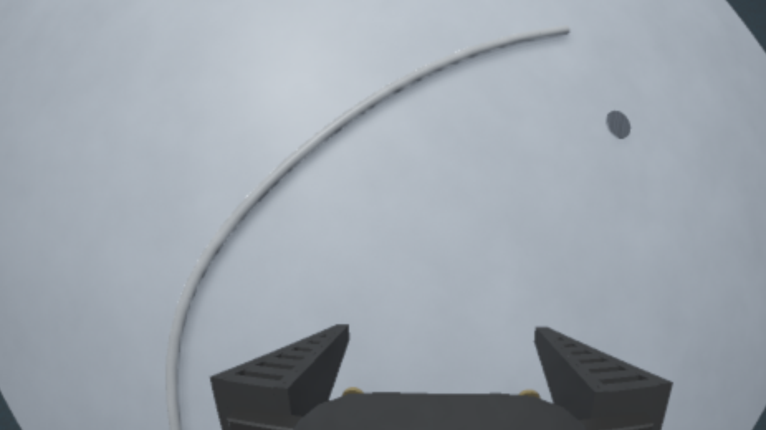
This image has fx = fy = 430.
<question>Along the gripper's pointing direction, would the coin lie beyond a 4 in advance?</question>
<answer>Yep</answer>
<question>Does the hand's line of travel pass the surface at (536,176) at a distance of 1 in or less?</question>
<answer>Nope</answer>
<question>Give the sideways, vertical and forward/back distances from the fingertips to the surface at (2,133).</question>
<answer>Left: 11.3 in, up: 3.4 in and forward: 1.3 in</answer>
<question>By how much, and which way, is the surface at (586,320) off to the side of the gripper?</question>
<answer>Right: 3.3 in</answer>
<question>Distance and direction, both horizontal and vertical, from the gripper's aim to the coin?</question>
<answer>Right: 4.6 in and up: 3.3 in</answer>
